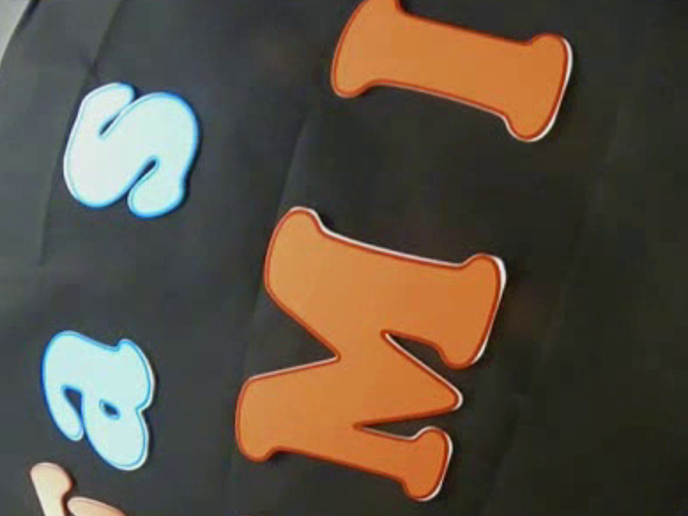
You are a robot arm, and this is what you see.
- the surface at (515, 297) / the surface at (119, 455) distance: 64 cm
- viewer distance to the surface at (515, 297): 64 cm
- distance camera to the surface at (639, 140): 60 cm
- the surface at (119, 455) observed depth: 78 cm
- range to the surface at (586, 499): 63 cm
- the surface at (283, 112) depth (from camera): 69 cm
